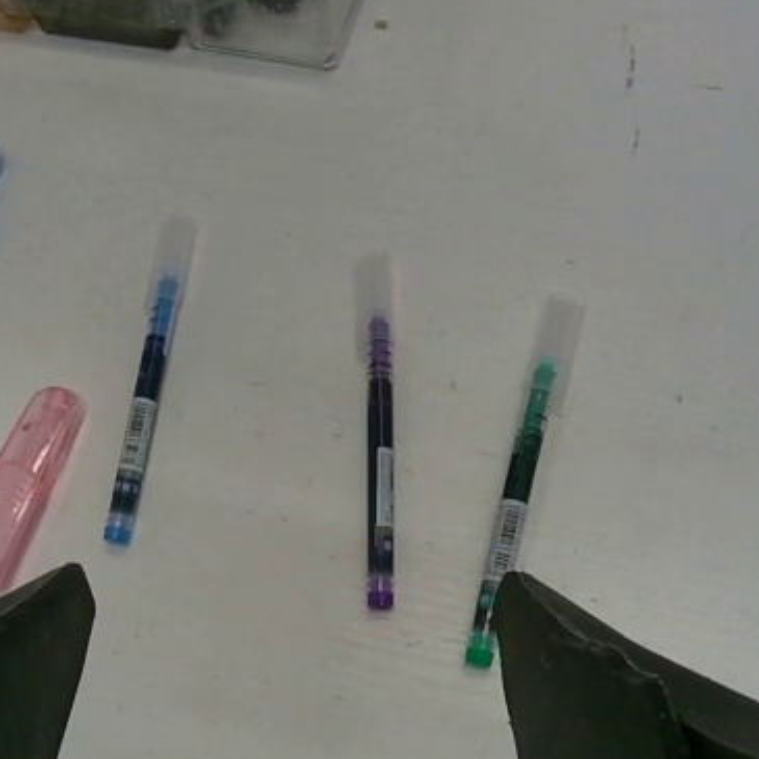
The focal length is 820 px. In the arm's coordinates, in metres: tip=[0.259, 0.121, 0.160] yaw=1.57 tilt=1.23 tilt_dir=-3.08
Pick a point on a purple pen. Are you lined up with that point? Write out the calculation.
Purple pen: at (379, 437)
Where the gripper would land if lowered vertically: (376, 682)
Gap right in the image ≈ 0.003 m
Gap up in the image ≈ 0.088 m
Image right, in the arm's axes = (cos(yaw), sin(yaw)) = (cos(1.57), sin(1.57)) = (0.001, 1.000)
Image up, in the arm's axes = (-sin(yaw), cos(yaw)) = (-1.000, 0.001)
Move = gap right * image right + gap up * image up = 0.003 * (0.001, 1.000) + 0.088 * (-1.000, 0.001) = (-0.088, 0.003) m
Target = tip + move = (0.259, 0.121) + (-0.088, 0.003) = (0.171, 0.124) m
Length of the move = sqrt((-0.088)^2 + 0.003^2) = 0.088 m
Lined up (within 0.02 m)? 0.088 >= 0.02, so no
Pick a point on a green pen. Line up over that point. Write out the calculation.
Green pen: at (516, 489)
Where the gripper would land if lowered vertically: (376, 682)
Gap right in the image ≈ 0.051 m
Gap up in the image ≈ 0.066 m
Image right, in the arm's axes = (cos(yaw), sin(yaw)) = (cos(1.57), sin(1.57)) = (0.001, 1.000)
Image up, in the arm's axes = (-sin(yaw), cos(yaw)) = (-1.000, 0.001)
Move = gap right * image right + gap up * image up = 0.051 * (0.001, 1.000) + 0.066 * (-1.000, 0.001) = (-0.066, 0.051) m
Target = tip + move = (0.259, 0.121) + (-0.066, 0.051) = (0.193, 0.172) m
Length of the move = sqrt((-0.066)^2 + 0.051^2) = 0.083 m
Lined up before moving (within 0.02 m)? 0.083 >= 0.02, so no
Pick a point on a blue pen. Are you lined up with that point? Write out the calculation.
Blue pen: at (144, 416)
Where the gripper would land if lowered vertically: (376, 682)
Gap right in the image ≈ -0.089 m
Gap up in the image ≈ 0.102 m
Image right, in the arm's axes = (cos(yaw), sin(yaw)) = (cos(1.57), sin(1.57)) = (0.001, 1.000)
Image up, in the arm's axes = (-sin(yaw), cos(yaw)) = (-1.000, 0.001)
Move = gap right * image right + gap up * image up = -0.089 * (0.001, 1.000) + 0.102 * (-1.000, 0.001) = (-0.102, -0.089) m
Target = tip + move = (0.259, 0.121) + (-0.102, -0.089) = (0.157, 0.032) m
Length of the move = sqrt((-0.102)^2 + (-0.089)^2) = 0.135 m
Lined up (within 0.02 m)? 0.135 >= 0.02, so no
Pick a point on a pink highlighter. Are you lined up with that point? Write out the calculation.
Pink highlighter: at (15, 487)
Where the gripper would land if lowered vertically: (376, 682)
Gap right in the image ≈ -0.138 m
Gap up in the image ≈ 0.074 m
Image right, in the arm's axes = (cos(yaw), sin(yaw)) = (cos(1.57), sin(1.57)) = (0.001, 1.000)
Image up, in the arm's axes = (-sin(yaw), cos(yaw)) = (-1.000, 0.001)
Move = gap right * image right + gap up * image up = -0.138 * (0.001, 1.000) + 0.074 * (-1.000, 0.001) = (-0.074, -0.138) m
Target = tip + move = (0.259, 0.121) + (-0.074, -0.138) = (0.185, -0.017) m
Length of the move = sqrt((-0.074)^2 + (-0.138)^2) = 0.157 m
Lined up (within 0.02 m)? 0.157 >= 0.02, so no
